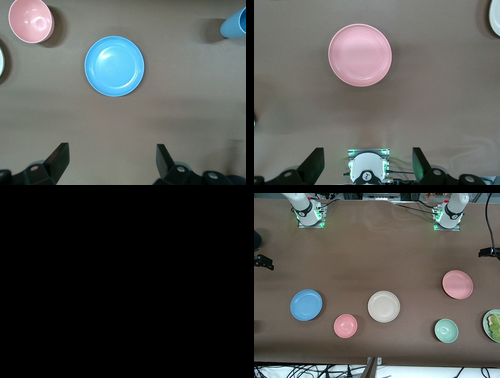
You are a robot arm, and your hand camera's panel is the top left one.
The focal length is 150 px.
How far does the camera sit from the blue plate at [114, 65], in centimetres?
Close to 51.4 cm.

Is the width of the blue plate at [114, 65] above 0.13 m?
Yes

